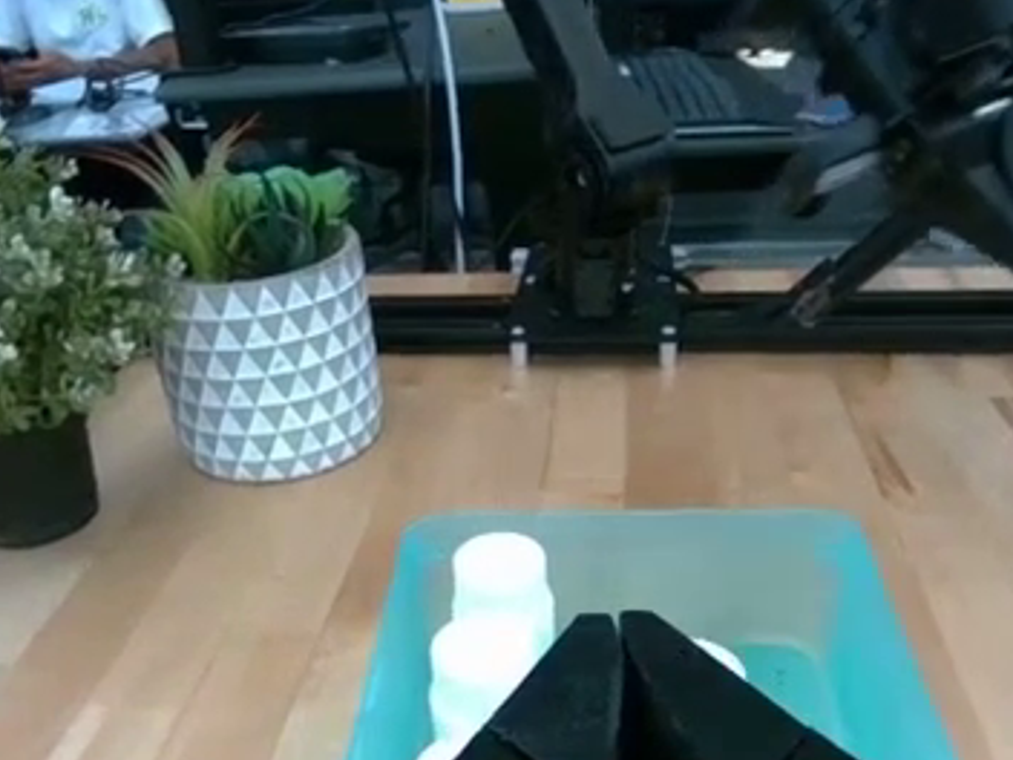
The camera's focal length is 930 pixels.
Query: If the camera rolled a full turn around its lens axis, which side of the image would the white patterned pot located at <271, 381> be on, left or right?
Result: Left
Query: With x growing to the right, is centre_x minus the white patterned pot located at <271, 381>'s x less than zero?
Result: No
